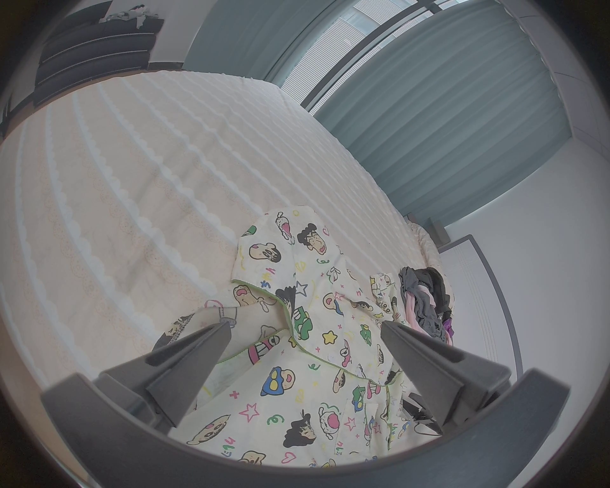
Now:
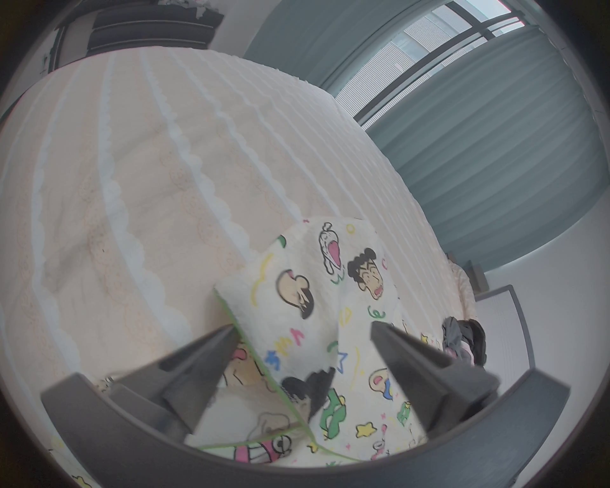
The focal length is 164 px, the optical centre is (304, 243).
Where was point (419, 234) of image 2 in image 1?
[370, 204]
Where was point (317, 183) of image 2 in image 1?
[270, 185]
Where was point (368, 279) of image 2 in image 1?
[313, 242]
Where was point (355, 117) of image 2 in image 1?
[304, 102]
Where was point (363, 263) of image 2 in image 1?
[308, 233]
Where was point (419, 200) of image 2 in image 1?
[374, 171]
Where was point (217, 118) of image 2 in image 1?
[190, 152]
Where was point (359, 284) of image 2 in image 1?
[308, 246]
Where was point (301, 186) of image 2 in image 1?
[259, 190]
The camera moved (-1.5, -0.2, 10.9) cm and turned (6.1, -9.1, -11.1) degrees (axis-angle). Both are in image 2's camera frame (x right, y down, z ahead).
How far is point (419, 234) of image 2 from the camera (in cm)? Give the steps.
Same point in image 1: (370, 204)
Lens distortion: too large to triangulate
Depth by eye: about 57.2 cm
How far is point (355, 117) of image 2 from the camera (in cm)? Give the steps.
Same point in image 1: (304, 102)
Lens distortion: too large to triangulate
Depth by eye: about 117.1 cm
